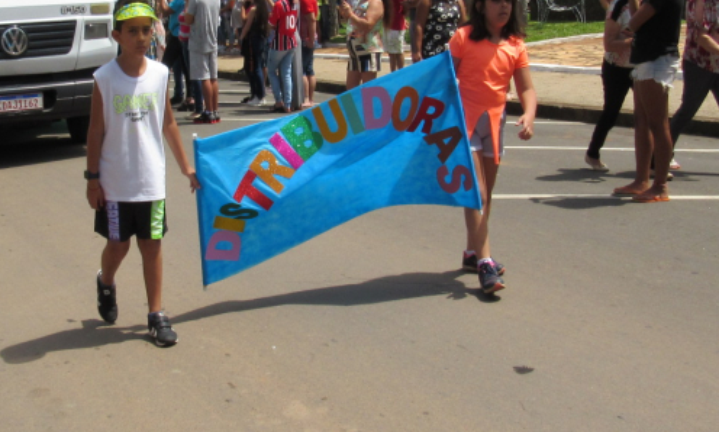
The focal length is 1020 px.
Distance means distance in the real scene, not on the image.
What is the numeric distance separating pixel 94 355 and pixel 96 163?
94 centimetres

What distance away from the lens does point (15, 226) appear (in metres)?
7.65

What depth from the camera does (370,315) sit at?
5387 mm

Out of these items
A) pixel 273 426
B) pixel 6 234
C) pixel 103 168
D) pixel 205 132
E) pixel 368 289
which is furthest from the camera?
pixel 205 132

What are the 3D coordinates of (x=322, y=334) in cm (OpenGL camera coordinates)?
(-19, -59, -514)

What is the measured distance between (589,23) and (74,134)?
48.8 ft

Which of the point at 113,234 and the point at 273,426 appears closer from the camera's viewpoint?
the point at 273,426

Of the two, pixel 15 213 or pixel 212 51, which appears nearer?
pixel 15 213

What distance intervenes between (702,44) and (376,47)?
15.1 feet

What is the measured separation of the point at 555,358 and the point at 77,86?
680cm

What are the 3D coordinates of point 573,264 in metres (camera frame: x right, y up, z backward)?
(1.27, -0.29, -6.17)

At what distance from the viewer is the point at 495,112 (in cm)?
570

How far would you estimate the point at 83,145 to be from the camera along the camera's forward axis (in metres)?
11.3

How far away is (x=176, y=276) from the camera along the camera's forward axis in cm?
626

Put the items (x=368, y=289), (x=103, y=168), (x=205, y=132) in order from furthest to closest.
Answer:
(x=205, y=132) → (x=368, y=289) → (x=103, y=168)

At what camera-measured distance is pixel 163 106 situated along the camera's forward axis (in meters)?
5.09

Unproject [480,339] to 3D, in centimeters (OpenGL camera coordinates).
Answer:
(58, -59, -497)

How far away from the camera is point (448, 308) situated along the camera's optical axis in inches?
215

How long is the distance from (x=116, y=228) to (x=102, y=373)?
2.38ft

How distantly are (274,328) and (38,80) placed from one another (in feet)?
19.0

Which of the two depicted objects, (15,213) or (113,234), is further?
(15,213)

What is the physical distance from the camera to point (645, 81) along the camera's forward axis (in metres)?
7.50

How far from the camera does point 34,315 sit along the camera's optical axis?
18.3ft
